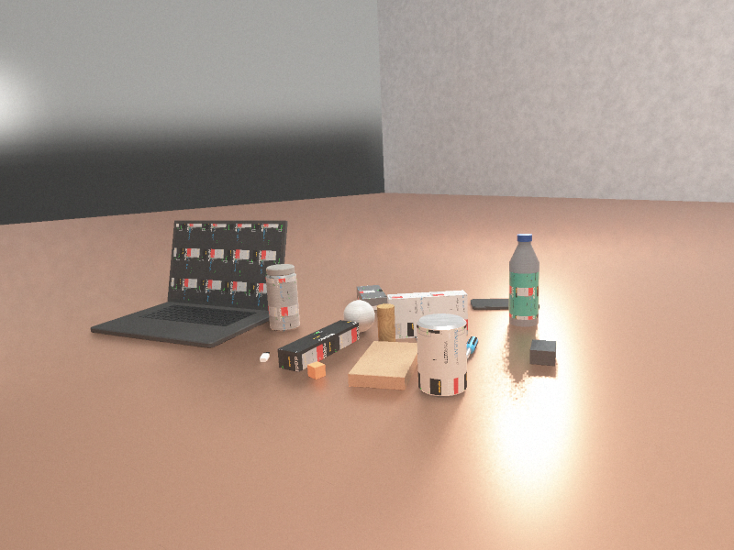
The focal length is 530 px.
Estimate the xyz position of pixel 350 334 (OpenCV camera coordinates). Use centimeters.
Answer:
(-3.1, 11.6, 103.3)

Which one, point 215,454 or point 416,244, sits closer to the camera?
point 215,454

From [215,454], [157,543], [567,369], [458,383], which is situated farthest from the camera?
[567,369]

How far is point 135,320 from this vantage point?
1237mm

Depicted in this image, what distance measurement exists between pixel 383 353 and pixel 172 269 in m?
0.749

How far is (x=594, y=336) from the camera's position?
1010 mm

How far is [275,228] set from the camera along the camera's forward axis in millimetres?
1272

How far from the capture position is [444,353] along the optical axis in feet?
2.505

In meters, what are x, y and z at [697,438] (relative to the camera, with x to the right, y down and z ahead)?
(0.399, 0.198, 0.638)

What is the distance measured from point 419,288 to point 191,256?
0.618 m

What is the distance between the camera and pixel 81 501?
572 millimetres

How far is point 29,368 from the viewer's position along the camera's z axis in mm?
985

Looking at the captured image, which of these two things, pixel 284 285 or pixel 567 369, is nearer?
pixel 567 369

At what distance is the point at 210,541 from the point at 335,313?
781 mm

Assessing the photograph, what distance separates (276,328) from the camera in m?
1.129

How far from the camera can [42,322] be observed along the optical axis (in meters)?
1.306

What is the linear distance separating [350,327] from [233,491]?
487mm
